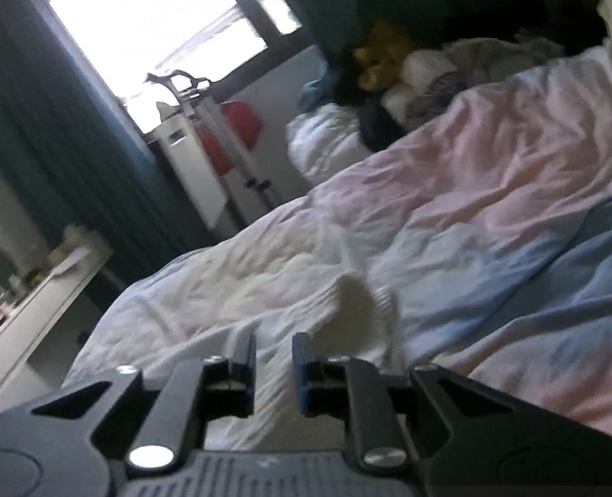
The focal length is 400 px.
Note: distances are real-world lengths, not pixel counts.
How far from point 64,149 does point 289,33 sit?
1286 millimetres

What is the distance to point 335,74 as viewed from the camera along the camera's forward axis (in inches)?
52.65

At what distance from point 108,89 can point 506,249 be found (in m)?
2.043

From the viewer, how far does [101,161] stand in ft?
5.909

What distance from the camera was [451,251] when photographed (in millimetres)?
418

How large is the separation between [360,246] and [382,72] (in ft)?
2.846

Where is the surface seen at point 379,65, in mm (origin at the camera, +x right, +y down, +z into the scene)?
(246, -592, 1192)

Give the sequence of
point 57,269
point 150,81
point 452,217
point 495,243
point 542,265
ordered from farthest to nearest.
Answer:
1. point 57,269
2. point 150,81
3. point 452,217
4. point 495,243
5. point 542,265

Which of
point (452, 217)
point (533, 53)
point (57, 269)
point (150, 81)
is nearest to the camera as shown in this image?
point (452, 217)

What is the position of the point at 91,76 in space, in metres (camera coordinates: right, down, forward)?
(-1.063, -0.879, 1.678)

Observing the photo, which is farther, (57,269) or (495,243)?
(57,269)

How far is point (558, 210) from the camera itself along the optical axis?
0.356 meters

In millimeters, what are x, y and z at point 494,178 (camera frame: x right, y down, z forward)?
(243, -89, 471)

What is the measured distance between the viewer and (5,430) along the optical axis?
5.0 centimetres

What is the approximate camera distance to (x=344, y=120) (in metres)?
1.275

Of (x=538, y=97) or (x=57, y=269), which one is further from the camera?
(x=57, y=269)

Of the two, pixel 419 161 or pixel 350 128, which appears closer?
pixel 419 161

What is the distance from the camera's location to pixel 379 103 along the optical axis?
1175mm

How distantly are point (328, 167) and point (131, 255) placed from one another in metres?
1.346

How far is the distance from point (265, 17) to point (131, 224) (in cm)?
124.1

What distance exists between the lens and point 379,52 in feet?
4.003

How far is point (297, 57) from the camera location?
1605mm

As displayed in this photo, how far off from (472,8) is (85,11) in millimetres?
1902
